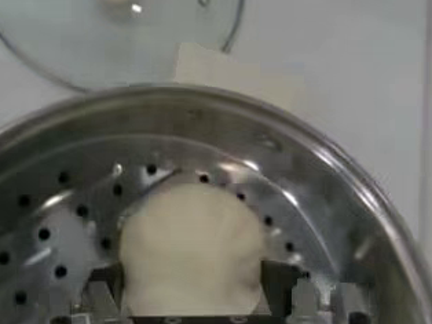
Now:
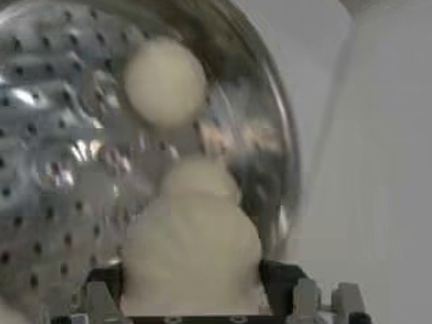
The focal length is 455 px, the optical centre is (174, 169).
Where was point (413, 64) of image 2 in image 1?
out of view
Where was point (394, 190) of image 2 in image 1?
out of view
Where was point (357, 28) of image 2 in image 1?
out of view
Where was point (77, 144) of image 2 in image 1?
out of view
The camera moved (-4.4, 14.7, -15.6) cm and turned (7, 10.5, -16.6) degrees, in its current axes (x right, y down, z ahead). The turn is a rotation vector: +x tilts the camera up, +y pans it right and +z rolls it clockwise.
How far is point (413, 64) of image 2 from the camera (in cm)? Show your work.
In image 1: out of view, so can't triangulate
Estimated depth ≈ 68.6 cm
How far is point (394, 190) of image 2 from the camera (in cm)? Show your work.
In image 1: out of view, so can't triangulate
Estimated depth ≈ 58.6 cm
